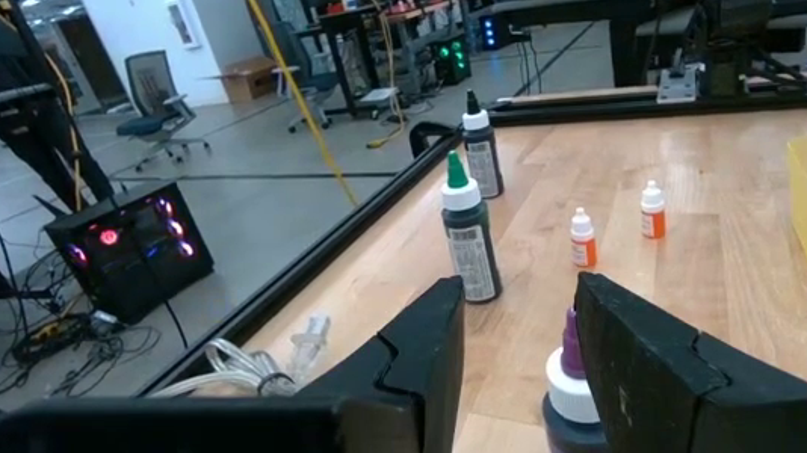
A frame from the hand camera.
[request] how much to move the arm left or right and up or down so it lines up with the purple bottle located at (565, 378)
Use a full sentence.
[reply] Move the gripper 0.031 metres to the right and 0.091 metres down.
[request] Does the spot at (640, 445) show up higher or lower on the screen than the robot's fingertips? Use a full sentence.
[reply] The spot at (640, 445) is lower in the picture.
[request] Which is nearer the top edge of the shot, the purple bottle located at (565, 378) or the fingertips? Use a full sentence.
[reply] The fingertips are closer to the top edge than the purple bottle located at (565, 378).
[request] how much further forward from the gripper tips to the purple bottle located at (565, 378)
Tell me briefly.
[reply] Approx. 0.079 metres.
